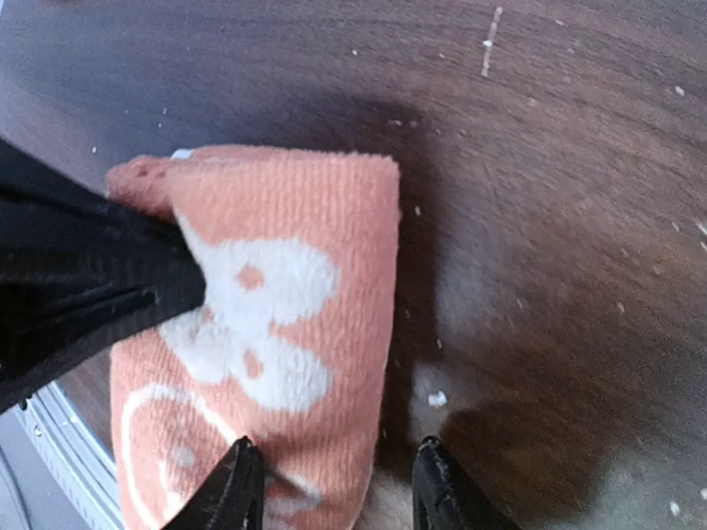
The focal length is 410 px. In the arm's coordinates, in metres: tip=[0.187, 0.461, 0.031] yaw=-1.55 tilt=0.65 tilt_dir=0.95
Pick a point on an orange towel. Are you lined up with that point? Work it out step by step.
Orange towel: at (279, 361)
Where the gripper would land if lowered straight down: (336, 457)
Error right in the image ≈ -0.006 m
Error up in the image ≈ 0.029 m
Image right, in the arm's axes = (cos(yaw), sin(yaw)) = (cos(-1.55), sin(-1.55)) = (0.021, -1.000)
Image up, in the arm's axes = (-sin(yaw), cos(yaw)) = (1.000, 0.021)
Move = error right · image right + error up · image up = -0.006 · (0.021, -1.000) + 0.029 · (1.000, 0.021) = (0.029, 0.007) m
Goal = tip + move = (0.187, 0.461) + (0.029, 0.007) = (0.216, 0.468) m
Distance to move = √(0.029² + 0.007²) = 0.030 m
Lined up (within 0.02 m)? 0.030 ≥ 0.02, so no
